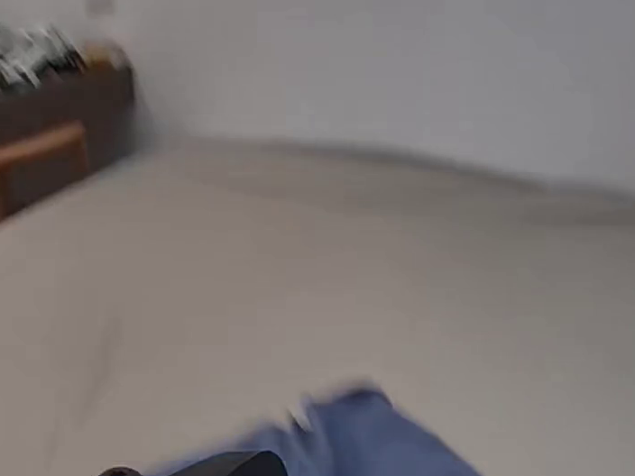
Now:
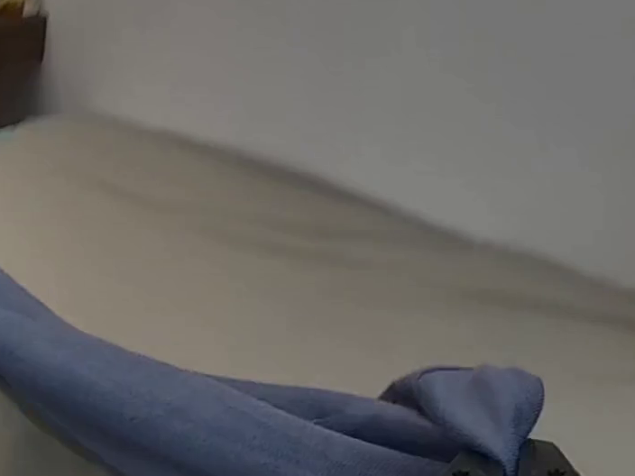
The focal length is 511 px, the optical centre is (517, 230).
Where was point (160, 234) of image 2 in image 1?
[305, 209]
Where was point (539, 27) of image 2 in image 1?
[571, 4]
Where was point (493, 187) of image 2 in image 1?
[557, 136]
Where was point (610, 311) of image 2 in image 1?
out of view
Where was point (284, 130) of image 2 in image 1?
[377, 122]
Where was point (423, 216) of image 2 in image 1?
[504, 171]
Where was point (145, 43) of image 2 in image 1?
[238, 73]
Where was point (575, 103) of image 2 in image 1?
[610, 59]
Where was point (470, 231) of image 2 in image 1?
[544, 176]
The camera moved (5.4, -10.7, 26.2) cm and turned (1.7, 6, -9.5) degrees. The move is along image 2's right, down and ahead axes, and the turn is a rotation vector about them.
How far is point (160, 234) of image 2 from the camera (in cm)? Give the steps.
Same point in image 1: (305, 209)
Lens distortion: too large to triangulate
Depth by eye: about 73.9 cm
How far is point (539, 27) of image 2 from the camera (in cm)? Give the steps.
Same point in image 1: (571, 4)
Lens distortion: too large to triangulate
Depth by eye: about 97.6 cm
